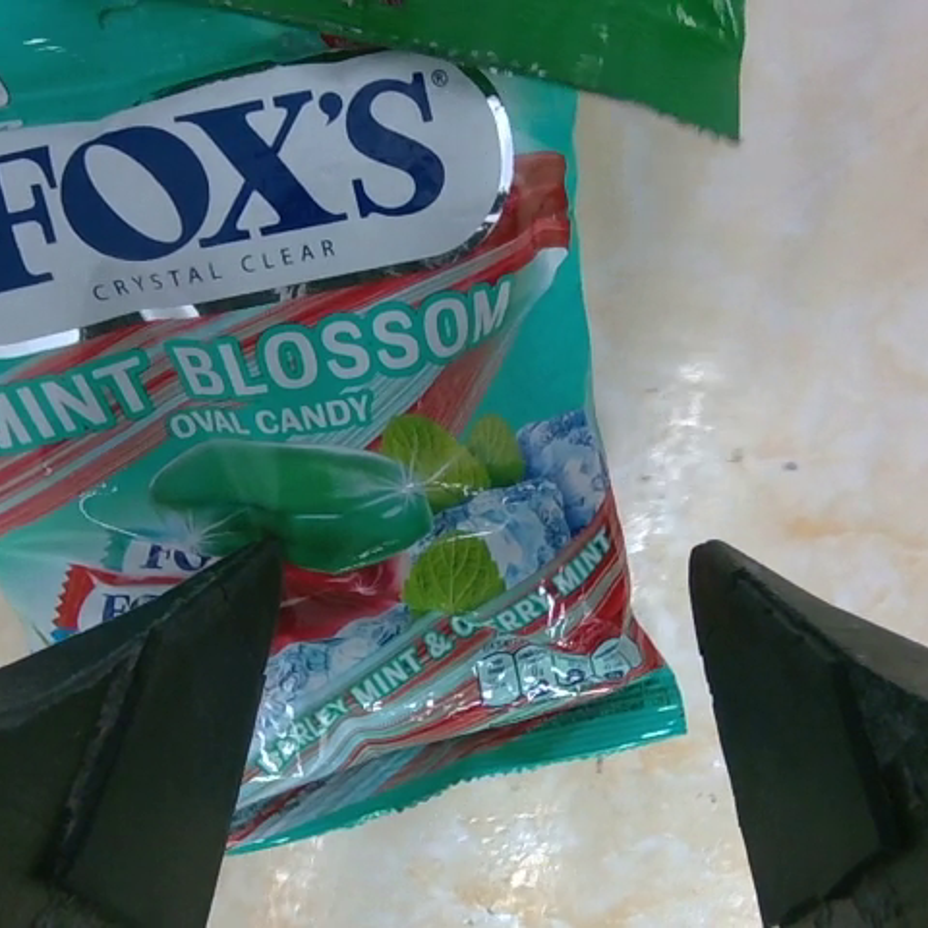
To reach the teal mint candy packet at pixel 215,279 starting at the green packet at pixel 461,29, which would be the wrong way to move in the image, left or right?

Right.

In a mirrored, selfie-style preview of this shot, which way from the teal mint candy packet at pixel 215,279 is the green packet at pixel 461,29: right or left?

Left.

